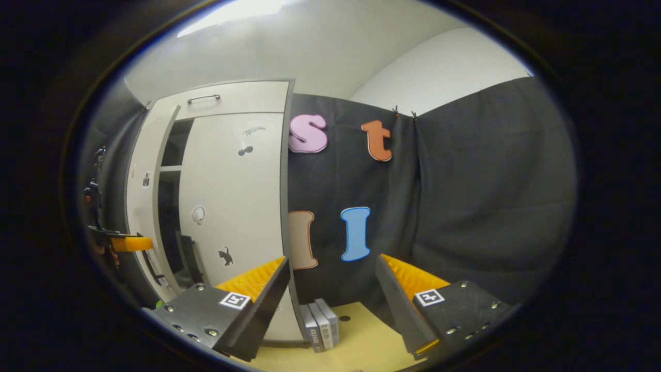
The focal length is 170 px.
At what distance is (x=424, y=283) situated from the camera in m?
0.082

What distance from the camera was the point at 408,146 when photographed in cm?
85.7

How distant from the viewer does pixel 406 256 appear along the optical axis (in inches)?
31.77

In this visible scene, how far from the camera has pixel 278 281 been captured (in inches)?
4.26

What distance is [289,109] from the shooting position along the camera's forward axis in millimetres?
380

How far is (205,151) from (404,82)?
68.13 inches

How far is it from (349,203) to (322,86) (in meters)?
2.228

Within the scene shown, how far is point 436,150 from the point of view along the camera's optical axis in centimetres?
76.2

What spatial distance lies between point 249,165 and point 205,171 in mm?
114

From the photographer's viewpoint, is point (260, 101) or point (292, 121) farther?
point (292, 121)

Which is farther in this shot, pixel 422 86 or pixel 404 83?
pixel 404 83

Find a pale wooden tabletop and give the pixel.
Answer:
[362,343]

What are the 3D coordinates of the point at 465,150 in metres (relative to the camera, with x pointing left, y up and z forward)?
(-0.654, 0.221, 0.588)

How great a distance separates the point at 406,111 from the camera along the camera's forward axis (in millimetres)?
1090

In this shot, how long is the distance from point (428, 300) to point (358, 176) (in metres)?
0.732

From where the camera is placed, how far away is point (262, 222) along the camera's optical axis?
33.0 cm

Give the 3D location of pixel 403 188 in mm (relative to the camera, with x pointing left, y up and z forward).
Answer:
(-380, 11, 805)

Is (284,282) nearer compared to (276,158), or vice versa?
(284,282)
